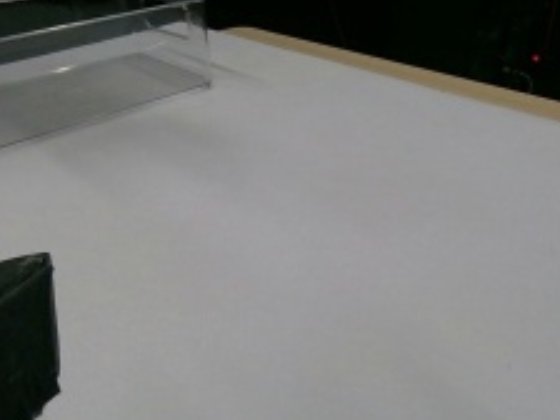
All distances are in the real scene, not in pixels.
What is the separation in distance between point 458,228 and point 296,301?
10.4cm

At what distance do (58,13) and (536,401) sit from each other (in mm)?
499

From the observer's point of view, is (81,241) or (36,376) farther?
(81,241)

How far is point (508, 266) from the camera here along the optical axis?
0.865 feet

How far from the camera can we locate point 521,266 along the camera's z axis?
263 millimetres

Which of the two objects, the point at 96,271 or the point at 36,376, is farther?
the point at 96,271

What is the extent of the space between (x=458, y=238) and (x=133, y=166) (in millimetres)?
217

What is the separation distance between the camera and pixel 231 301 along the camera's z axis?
0.250 metres

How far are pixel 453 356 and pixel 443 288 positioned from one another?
0.042 meters

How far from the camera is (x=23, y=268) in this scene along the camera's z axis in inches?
3.16

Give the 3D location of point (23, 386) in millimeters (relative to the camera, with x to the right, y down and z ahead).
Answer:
(-37, 25, 76)

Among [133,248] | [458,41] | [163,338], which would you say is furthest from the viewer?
[458,41]

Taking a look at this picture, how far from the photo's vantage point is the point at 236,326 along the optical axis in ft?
0.773

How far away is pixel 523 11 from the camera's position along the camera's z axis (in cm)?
165.7

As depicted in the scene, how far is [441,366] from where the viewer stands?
212mm

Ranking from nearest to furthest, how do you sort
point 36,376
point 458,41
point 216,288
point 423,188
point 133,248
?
point 36,376
point 216,288
point 133,248
point 423,188
point 458,41

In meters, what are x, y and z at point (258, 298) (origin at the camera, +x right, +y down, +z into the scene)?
(-0.010, 0.041, 0.250)

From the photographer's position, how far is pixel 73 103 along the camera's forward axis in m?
0.423

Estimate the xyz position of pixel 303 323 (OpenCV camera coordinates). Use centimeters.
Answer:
(1.0, 5.0, 23.5)

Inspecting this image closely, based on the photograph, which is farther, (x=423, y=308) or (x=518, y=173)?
(x=518, y=173)

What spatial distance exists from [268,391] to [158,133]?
0.866ft

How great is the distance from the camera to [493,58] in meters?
1.705

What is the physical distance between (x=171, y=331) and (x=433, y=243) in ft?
0.459
